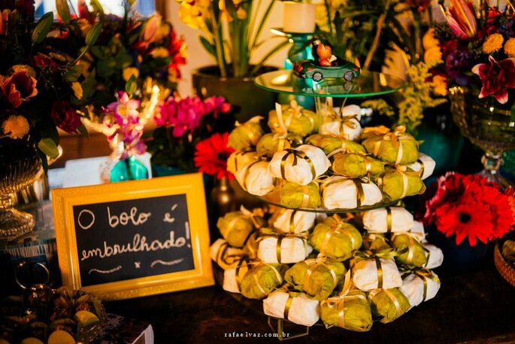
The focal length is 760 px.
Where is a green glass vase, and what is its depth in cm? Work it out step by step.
Location: (128, 170)
Edges: (110, 172), (146, 168)
Size in the image = sqrt((146 - 110)^2 + (172 - 168)^2) = 36 px
Actual size ≈ 5.5 cm
Depth = focal length * actual size / size in the image = 760 * 5.5 / 36 = 116.1 cm
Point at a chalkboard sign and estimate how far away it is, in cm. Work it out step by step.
Location: (133, 237)
Edges: (56, 238), (208, 234)
Size in the image = sqrt((208 - 56)^2 + (238 - 234)^2) = 152 px
Actual size ≈ 20.8 cm
Depth = focal length * actual size / size in the image = 760 * 20.8 / 152 = 104.0 cm
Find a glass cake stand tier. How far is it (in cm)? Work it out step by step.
Location: (331, 85)
Edges: (255, 83), (404, 85)
Size in the image = sqrt((404 - 255)^2 + (85 - 83)^2) = 149 px
Actual size ≈ 19.8 cm
Depth = focal length * actual size / size in the image = 760 * 19.8 / 149 = 101.0 cm
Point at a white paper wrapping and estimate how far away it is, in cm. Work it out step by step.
Location: (301, 165)
Edges: (270, 169), (329, 161)
Size in the image = sqrt((329 - 270)^2 + (169 - 161)^2) = 60 px
Actual size ≈ 7.5 cm
Depth = focal length * actual size / size in the image = 760 * 7.5 / 60 = 95.0 cm
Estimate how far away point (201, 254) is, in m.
1.07
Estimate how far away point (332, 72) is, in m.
0.99
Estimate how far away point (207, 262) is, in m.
1.07
